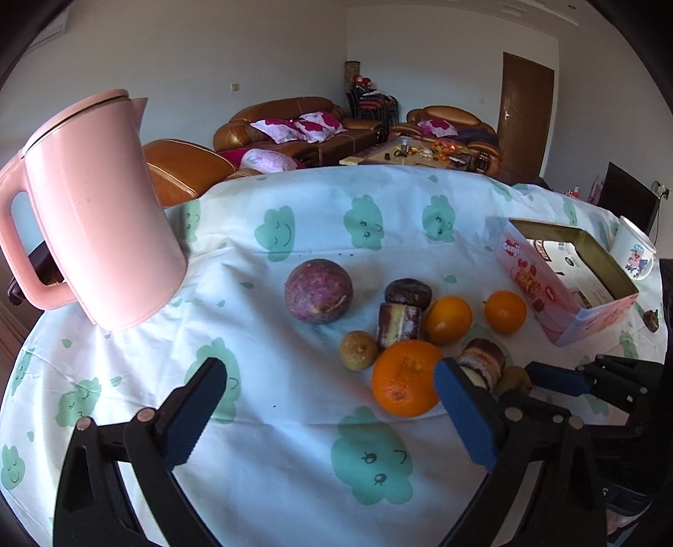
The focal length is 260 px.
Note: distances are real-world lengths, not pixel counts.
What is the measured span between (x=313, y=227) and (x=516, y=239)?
226 mm

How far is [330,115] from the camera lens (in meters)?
2.671

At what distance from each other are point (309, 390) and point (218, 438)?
6.9 cm

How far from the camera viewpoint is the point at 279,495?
0.108 m

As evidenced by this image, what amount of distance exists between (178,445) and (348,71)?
4.884 meters

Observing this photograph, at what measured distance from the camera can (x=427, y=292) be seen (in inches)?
7.57

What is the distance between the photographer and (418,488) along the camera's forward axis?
106 millimetres

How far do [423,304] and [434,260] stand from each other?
0.270 feet

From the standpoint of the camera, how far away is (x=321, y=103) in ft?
9.164

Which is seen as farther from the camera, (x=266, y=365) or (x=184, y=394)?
(x=266, y=365)

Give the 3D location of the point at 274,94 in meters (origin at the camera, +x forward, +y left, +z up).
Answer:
(2.387, 0.645, 2.305)

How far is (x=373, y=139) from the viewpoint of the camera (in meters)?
2.855

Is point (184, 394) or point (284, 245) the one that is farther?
point (284, 245)

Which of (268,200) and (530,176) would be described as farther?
(530,176)

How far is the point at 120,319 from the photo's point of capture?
0.628ft

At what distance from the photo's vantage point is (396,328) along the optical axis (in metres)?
0.166

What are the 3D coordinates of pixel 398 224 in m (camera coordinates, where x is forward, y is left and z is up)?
(0.281, -0.080, 0.072)
